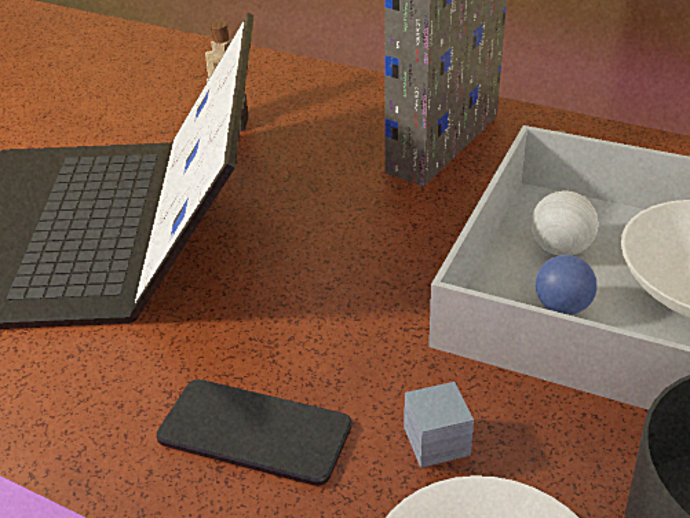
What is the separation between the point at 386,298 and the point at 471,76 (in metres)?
0.32

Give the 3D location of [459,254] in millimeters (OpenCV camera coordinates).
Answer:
(106, -4, 810)

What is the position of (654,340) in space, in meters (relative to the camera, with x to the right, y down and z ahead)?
(0.248, 0.066, 0.701)

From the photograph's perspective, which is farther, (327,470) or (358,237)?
(358,237)

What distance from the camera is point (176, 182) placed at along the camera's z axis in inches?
36.38

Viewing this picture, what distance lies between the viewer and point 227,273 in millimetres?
904

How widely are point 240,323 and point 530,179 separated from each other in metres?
0.39

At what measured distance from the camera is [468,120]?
1.07 meters

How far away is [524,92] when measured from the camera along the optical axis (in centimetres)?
134.6

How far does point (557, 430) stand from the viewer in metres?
0.73

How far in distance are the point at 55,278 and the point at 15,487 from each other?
44.1cm

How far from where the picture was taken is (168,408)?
0.76 metres

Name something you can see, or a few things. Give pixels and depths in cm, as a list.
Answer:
- laptop (86, 221): 96.3 cm
- ball (565, 223): 86.2 cm
- phone (256, 431): 72.7 cm

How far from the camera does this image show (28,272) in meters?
0.90

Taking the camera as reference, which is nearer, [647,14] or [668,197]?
[668,197]

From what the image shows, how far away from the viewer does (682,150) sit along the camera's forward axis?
1.07 m

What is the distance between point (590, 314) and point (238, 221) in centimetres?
39.1

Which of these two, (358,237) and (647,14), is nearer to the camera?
(358,237)
